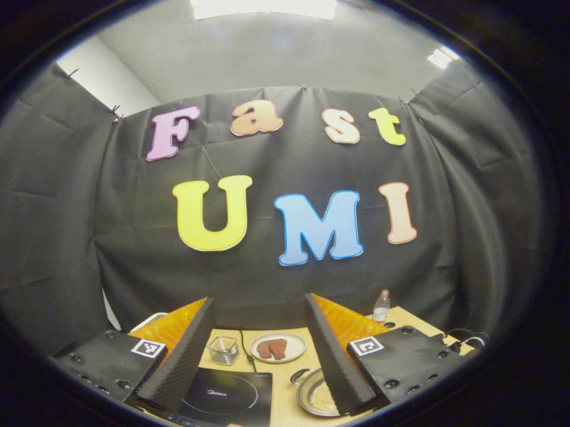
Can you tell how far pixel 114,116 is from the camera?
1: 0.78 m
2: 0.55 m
1
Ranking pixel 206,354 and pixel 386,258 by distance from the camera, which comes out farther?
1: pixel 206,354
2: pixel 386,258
2
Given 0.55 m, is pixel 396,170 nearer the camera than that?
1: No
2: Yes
1
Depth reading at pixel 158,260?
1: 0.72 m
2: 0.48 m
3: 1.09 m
1
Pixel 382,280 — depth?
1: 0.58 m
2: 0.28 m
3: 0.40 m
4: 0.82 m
4
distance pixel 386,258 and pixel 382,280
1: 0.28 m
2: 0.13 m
2
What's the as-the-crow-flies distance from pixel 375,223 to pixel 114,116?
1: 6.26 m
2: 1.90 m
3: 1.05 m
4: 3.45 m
2
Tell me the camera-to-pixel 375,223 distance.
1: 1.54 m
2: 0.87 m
2
